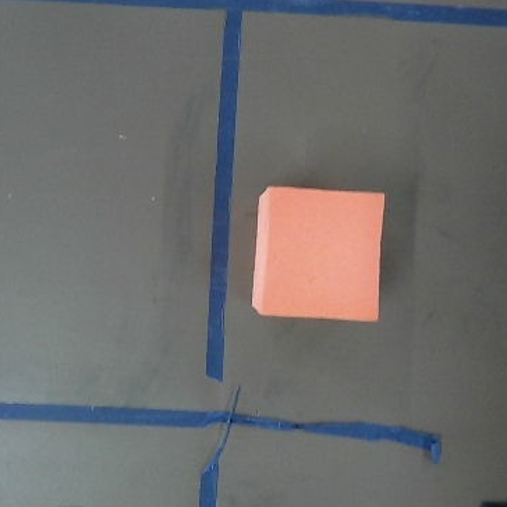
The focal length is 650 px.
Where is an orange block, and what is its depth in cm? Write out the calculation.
Pixel: (318, 251)
Edge pixels: (314, 316), (322, 190)
Size in pixels = √((322 − 314)² + (316 − 190)²) = 126 px
Physical size ≈ 6.2 cm
Distance = focal length × physical size / size in pixels = 650 × 6.2 / 126 = 32.0 cm
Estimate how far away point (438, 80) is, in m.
0.37
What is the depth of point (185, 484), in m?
0.38
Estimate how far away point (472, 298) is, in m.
0.38
